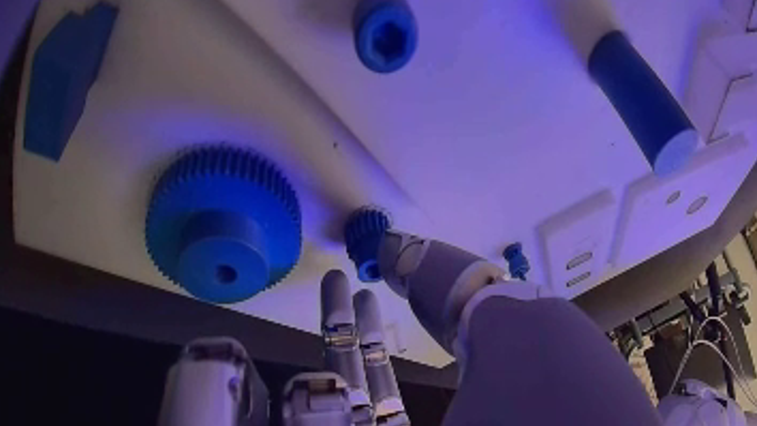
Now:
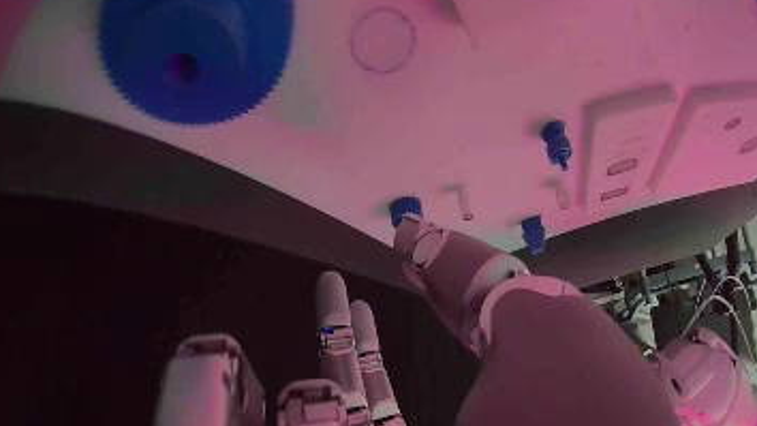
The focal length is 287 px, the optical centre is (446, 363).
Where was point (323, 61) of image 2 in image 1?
[319, 245]
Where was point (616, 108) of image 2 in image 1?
[563, 222]
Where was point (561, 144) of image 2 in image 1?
[520, 263]
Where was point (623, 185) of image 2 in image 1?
[584, 271]
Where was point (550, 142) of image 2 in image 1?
[511, 261]
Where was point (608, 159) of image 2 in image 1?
[565, 259]
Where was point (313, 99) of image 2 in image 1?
[313, 269]
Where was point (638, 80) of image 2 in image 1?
[578, 195]
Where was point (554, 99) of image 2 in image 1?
[508, 230]
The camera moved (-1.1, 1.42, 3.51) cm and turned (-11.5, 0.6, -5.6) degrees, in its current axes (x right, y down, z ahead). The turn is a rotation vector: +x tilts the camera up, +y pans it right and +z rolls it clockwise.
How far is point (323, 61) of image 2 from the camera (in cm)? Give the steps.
Match in image 1: (319, 245)
Lens distortion: too large to triangulate
Estimated depth ~ 7.8 cm
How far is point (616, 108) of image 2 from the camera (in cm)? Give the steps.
Match in image 1: (563, 222)
Lens distortion: too large to triangulate
Estimated depth ~ 11.7 cm
